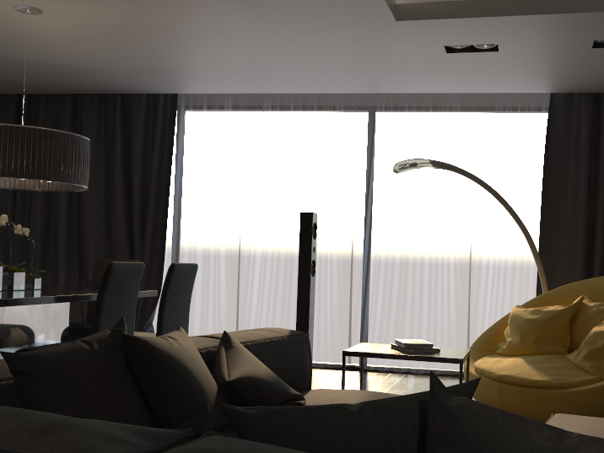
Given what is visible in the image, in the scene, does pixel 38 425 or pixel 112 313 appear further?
pixel 112 313

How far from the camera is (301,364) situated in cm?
346

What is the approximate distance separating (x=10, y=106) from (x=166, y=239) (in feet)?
6.66

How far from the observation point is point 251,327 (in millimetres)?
7113

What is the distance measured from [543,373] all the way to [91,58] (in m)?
4.03

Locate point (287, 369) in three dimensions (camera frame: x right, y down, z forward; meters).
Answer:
(-0.07, 0.64, 3.32)

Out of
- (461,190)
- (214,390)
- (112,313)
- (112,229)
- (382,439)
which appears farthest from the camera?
(112,229)

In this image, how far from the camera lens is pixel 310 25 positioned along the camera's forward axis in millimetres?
4754

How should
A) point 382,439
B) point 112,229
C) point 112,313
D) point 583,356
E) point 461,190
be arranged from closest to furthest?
point 382,439 → point 112,313 → point 583,356 → point 461,190 → point 112,229

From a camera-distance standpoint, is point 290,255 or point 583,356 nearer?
point 583,356

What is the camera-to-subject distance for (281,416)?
1.36m

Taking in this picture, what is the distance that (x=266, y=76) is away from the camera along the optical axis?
6111mm

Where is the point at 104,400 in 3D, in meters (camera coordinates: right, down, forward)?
(-0.55, 0.48, 2.08)

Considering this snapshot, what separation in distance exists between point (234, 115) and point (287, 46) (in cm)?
212

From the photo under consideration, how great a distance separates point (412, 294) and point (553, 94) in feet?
7.14

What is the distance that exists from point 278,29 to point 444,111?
2490 mm

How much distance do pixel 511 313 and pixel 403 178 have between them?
216 centimetres

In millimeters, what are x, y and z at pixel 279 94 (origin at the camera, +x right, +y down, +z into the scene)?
(-210, -1274, 7209)

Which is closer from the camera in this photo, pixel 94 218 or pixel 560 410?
pixel 560 410

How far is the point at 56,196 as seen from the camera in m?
7.29

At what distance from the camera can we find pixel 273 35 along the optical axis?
499 cm

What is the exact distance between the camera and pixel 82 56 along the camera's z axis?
577 cm

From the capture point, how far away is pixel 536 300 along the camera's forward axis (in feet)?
17.4
